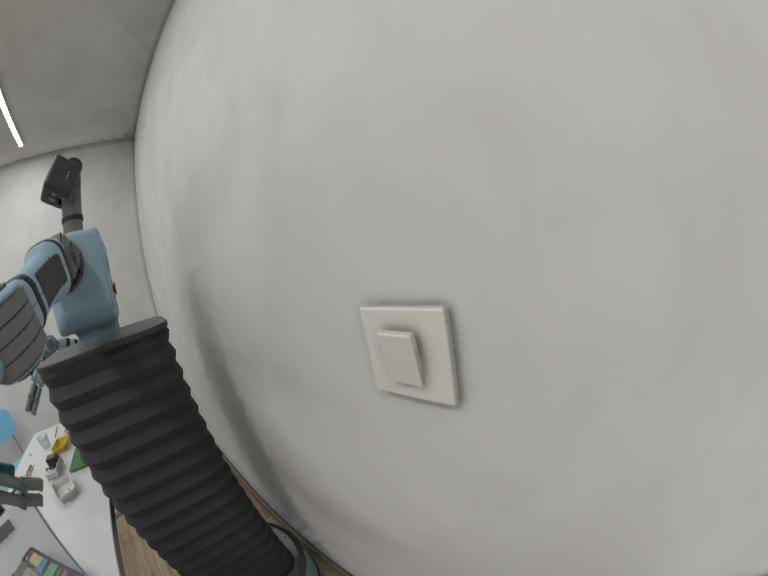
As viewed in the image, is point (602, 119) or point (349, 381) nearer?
point (602, 119)

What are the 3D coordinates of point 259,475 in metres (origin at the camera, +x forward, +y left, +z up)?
(0.926, 0.502, -0.756)

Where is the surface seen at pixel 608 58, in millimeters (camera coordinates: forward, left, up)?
(92, -128, 131)

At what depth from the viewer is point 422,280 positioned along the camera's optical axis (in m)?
0.22

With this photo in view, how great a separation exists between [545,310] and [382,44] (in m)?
0.24

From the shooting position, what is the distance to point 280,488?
2.502ft

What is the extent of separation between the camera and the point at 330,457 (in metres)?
0.41

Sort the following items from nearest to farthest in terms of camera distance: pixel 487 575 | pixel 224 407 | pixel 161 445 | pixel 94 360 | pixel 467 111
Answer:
pixel 467 111
pixel 487 575
pixel 94 360
pixel 161 445
pixel 224 407

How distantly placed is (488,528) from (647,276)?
31.0cm

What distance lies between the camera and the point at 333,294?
0.952ft

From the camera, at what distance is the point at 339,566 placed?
0.77 m

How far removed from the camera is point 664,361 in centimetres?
11.5

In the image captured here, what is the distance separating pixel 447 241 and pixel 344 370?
192 mm

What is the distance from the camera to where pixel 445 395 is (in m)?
0.22

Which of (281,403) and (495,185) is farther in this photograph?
(281,403)

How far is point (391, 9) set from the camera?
0.528 feet

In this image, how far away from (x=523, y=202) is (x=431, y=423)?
20.7cm

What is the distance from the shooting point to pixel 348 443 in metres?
0.36

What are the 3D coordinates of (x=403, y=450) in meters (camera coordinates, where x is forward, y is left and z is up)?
(0.289, -0.022, -0.181)

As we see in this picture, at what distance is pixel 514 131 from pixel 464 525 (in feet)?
1.32

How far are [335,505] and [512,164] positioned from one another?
65.7cm

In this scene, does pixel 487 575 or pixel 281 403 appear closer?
pixel 487 575

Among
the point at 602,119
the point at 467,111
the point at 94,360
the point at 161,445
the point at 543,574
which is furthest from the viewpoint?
the point at 161,445
